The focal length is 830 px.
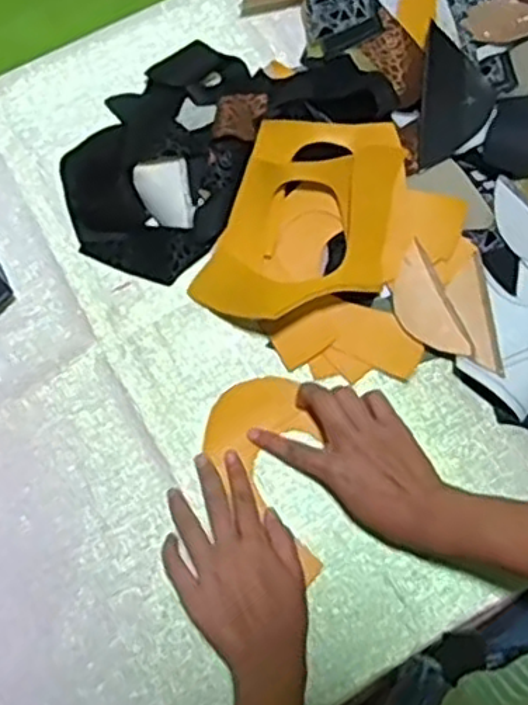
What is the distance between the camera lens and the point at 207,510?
66.1 cm

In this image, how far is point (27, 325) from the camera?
2.285 ft

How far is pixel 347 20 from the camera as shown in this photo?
0.722 m

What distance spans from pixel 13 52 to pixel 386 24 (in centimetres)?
34.1

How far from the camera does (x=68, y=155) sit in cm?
73.1

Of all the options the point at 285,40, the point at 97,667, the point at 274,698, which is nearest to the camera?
the point at 274,698

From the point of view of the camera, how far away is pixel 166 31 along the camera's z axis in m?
0.745

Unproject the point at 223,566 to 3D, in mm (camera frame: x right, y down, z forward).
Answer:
(-27, 148, 609)

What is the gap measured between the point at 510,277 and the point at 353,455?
208 millimetres

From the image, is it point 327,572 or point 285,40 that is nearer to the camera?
point 327,572

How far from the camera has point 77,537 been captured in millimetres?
664

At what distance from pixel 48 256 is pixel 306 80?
27.3cm

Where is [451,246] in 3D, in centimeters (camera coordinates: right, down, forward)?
(15.7, -9.0, 67.8)

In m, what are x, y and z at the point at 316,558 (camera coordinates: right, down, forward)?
(0.042, 0.155, 0.658)

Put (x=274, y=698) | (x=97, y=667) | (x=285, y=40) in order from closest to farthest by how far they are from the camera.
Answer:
(x=274, y=698) → (x=97, y=667) → (x=285, y=40)

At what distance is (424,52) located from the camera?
69.8cm

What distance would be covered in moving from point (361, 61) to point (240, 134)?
0.139 m

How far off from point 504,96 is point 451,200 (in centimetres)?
11.0

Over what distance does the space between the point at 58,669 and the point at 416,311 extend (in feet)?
1.246

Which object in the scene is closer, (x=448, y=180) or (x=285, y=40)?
(x=448, y=180)

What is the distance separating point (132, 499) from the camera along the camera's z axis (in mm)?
671

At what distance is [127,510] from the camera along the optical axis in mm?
669
